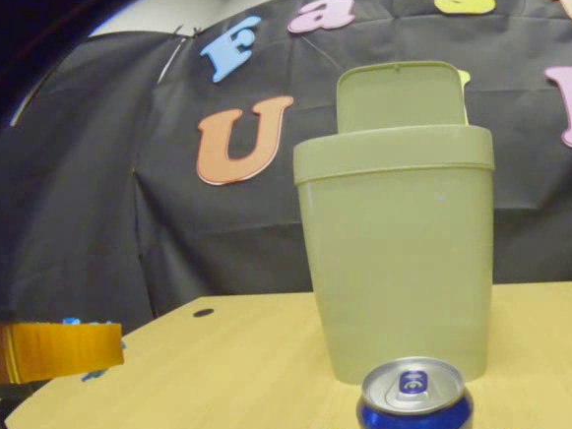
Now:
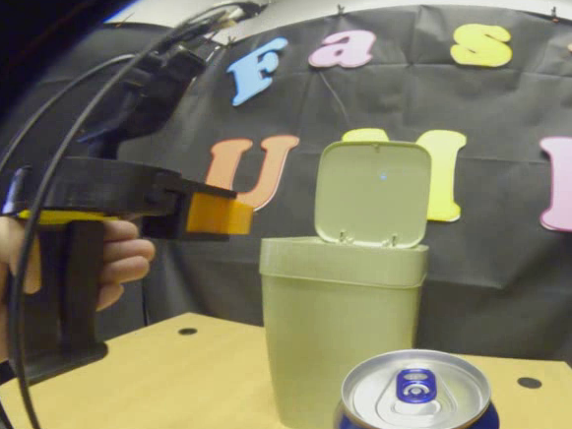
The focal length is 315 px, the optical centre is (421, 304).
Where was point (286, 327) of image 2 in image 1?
[336, 243]
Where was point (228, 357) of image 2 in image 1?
[254, 327]
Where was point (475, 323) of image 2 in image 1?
[516, 253]
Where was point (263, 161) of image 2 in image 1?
[258, 125]
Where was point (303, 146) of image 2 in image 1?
[298, 103]
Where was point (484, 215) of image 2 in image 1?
[505, 141]
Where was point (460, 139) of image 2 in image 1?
[462, 75]
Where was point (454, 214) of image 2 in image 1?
hidden
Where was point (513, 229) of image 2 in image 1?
[536, 152]
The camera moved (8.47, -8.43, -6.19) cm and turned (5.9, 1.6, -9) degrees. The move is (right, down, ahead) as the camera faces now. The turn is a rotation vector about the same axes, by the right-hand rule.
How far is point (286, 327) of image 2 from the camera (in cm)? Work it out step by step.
Same point in image 1: (336, 243)
Lens distortion: too large to triangulate
Depth ≈ 35.2 cm
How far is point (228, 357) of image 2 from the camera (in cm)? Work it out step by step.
Same point in image 1: (254, 327)
Lens distortion: too large to triangulate
Depth ≈ 59.9 cm
